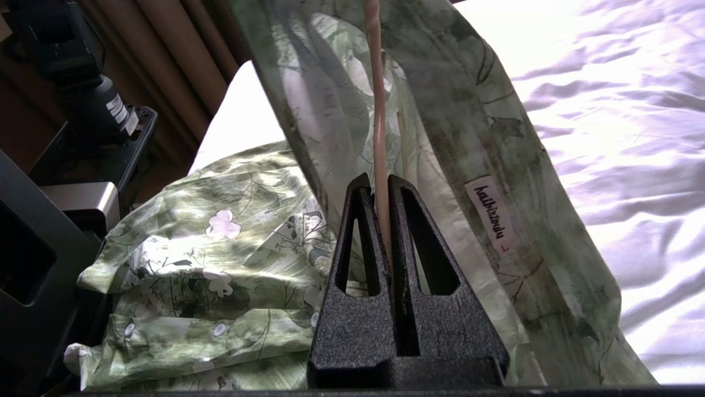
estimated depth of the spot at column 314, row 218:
37.3cm
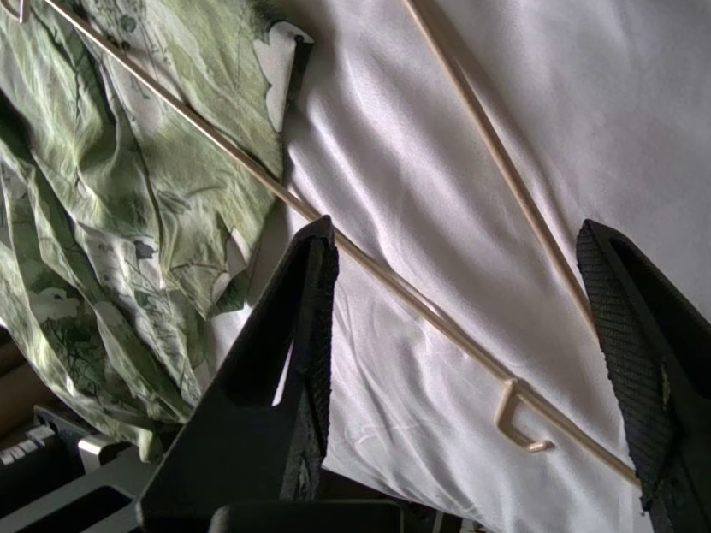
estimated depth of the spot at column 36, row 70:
32.2cm
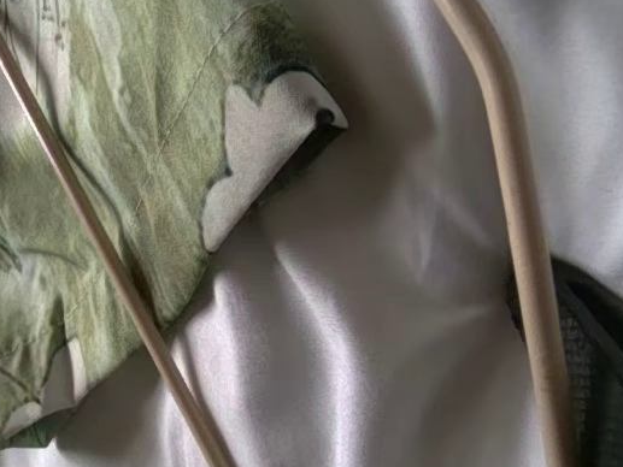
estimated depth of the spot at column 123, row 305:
17.6cm
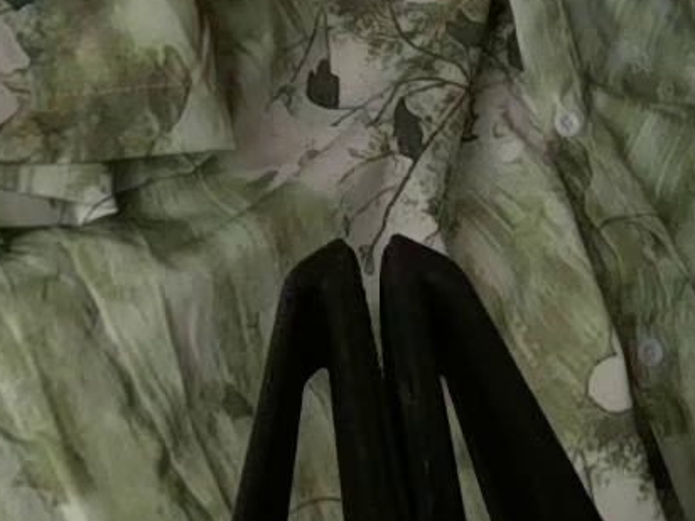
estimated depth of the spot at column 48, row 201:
34.3cm
